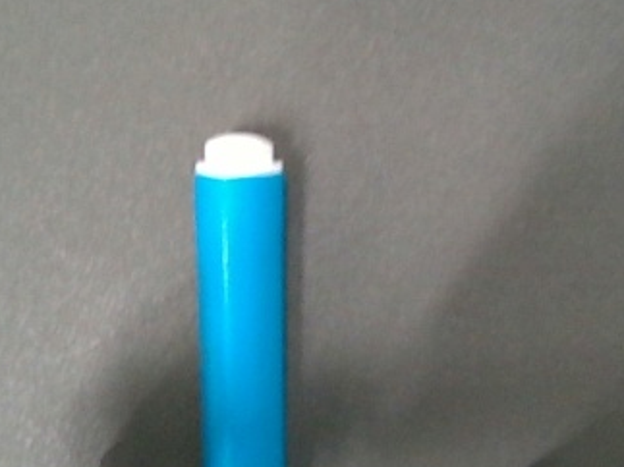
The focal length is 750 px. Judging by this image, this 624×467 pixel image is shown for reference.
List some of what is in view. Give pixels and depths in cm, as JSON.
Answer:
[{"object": "blue marker", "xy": [244, 415], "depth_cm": 12.9}]

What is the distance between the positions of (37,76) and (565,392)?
112 mm

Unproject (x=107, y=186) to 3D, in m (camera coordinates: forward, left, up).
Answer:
(0.139, 0.037, 0.009)

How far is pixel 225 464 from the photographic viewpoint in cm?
13.1

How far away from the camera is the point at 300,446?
0.14 metres

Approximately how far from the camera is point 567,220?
13.1 cm

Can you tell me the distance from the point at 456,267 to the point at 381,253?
1.4 centimetres

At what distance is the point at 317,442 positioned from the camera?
14.2 cm

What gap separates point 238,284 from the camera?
12.5cm

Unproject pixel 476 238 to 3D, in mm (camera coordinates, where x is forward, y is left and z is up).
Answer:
(133, -30, -1)

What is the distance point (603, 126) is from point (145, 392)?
0.10m

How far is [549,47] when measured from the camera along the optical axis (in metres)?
0.13

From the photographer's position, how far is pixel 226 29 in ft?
0.43

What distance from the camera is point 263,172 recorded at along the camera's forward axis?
0.12 metres

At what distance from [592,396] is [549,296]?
0.83 inches
